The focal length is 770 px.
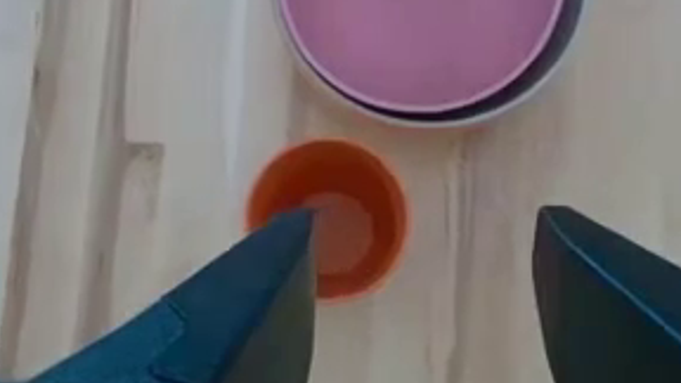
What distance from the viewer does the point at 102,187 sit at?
47.1cm

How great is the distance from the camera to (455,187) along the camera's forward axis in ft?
1.543

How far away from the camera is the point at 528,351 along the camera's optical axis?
0.459 m

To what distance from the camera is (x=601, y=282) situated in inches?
3.26

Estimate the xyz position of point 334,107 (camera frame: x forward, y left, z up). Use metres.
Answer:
(0.476, 0.004, 0.053)

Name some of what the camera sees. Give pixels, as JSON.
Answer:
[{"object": "cup", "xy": [327, 213]}]

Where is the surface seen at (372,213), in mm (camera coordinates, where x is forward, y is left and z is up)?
(409, -17, -11)

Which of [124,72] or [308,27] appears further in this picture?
[124,72]

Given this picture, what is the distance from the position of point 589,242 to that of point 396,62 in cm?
36.1

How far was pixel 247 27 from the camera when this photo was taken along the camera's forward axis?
1.586ft

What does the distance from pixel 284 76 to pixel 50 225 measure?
169 mm

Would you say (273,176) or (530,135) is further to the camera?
(530,135)

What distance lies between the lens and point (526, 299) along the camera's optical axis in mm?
462

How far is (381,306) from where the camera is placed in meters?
0.462

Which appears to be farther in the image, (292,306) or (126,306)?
(126,306)

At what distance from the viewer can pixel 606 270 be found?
84 mm

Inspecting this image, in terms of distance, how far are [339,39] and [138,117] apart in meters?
0.141
